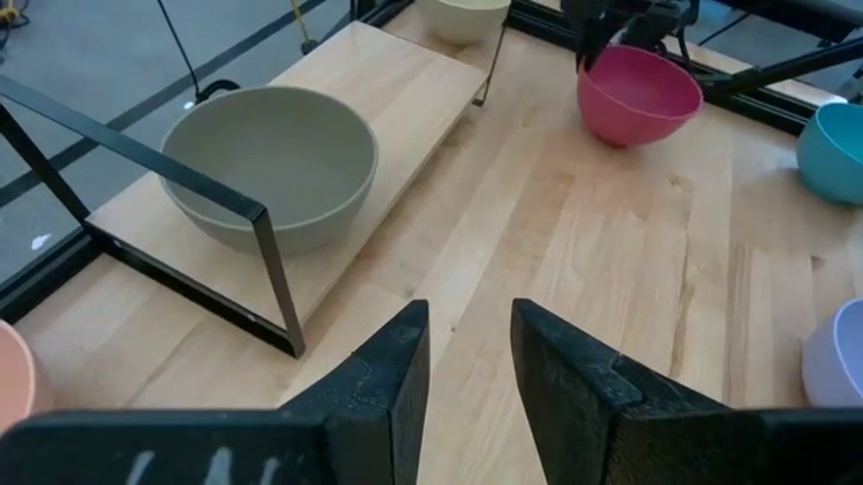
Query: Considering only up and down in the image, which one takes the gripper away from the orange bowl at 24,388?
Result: Up.
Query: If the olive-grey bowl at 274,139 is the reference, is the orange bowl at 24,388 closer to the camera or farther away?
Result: Closer.
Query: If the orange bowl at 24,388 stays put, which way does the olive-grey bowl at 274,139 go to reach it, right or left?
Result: Left.
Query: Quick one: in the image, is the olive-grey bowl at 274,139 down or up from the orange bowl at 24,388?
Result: Up.
